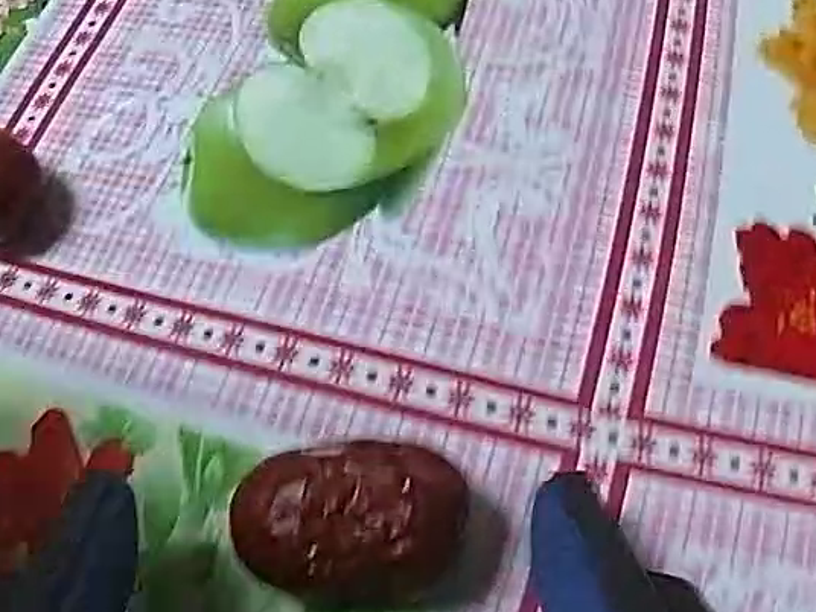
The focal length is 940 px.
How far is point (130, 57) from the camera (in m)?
0.196
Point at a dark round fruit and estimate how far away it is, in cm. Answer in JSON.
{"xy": [367, 518], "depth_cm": 11.6}
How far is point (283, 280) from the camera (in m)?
0.158
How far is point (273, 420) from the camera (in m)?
0.144
